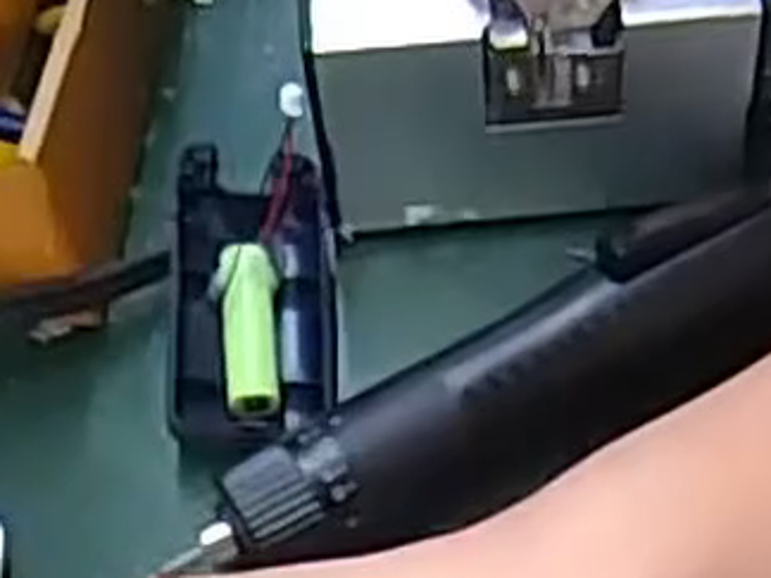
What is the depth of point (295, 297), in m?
0.451
